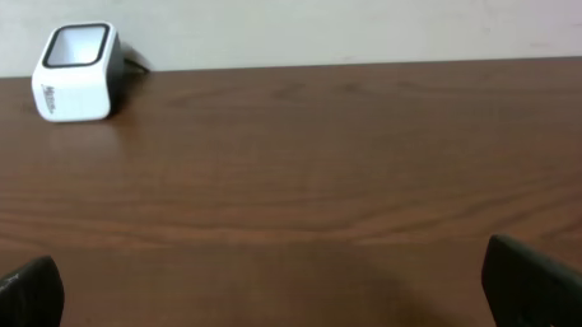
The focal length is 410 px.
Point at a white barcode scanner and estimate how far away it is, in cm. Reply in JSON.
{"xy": [79, 69], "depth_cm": 47.3}
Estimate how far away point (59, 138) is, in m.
0.47
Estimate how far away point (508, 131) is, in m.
0.43
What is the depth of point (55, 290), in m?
0.09
